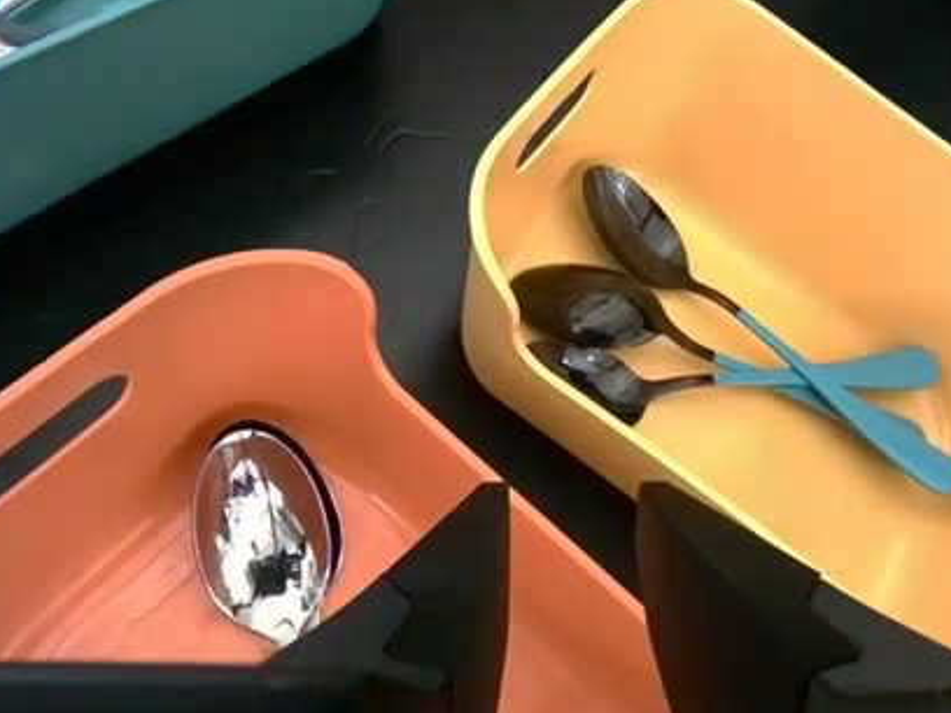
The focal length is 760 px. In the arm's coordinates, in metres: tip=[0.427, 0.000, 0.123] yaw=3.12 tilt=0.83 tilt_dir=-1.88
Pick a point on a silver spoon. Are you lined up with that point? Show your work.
Silver spoon: pixel (264, 532)
Where the gripper would land, going straight down: (410, 622)
Gap right in the picture ≈ -0.043 m
Gap up in the picture ≈ 0.018 m
Picture right, in the arm's axes = (cos(yaw), sin(yaw)) = (cos(3.12), sin(3.12)) = (-1.000, 0.022)
Picture up, in the arm's axes = (-sin(yaw), cos(yaw)) = (-0.022, -1.000)
Move = gap right × picture right + gap up × picture up = -0.043 × (-1.000, 0.022) + 0.018 × (-0.022, -1.000) = (0.043, -0.019) m
Target = tip + move = (0.427, 0.000) + (0.043, -0.019) = (0.470, -0.019) m
Distance to move = √(0.043² + (-0.019)²) = 0.047 m
Lined up (within 0.02 m)? 0.047 ≥ 0.02, so no
